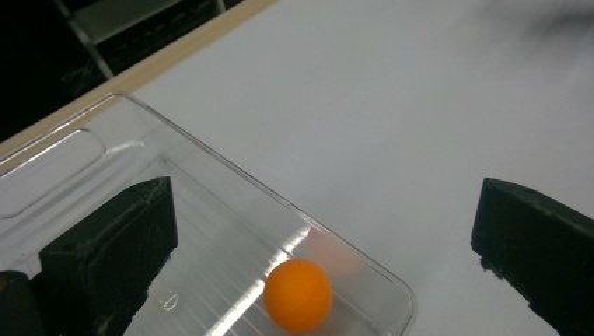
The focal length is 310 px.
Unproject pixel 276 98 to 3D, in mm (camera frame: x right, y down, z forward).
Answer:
(-23, -77, 338)

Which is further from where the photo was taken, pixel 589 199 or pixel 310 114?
pixel 310 114

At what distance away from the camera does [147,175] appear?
28.7 cm

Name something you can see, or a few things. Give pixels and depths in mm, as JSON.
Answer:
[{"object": "orange ball", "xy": [297, 294], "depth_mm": 165}]

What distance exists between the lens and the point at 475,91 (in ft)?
1.017

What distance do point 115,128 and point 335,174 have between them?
20.1 cm

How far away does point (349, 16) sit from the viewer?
434 millimetres

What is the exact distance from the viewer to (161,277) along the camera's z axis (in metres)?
0.223

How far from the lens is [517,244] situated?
2.93 inches

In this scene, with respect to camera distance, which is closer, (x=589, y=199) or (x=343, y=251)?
(x=343, y=251)

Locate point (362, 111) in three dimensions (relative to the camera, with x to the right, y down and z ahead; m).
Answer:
(0.066, -0.058, 0.310)

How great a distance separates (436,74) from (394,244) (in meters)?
0.211

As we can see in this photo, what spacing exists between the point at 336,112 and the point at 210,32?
29.7 cm

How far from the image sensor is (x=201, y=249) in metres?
0.234

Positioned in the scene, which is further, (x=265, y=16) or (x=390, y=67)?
(x=265, y=16)

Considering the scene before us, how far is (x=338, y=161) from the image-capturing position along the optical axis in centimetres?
27.4

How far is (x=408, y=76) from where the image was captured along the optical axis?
0.337 metres

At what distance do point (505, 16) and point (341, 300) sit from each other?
41.8 cm
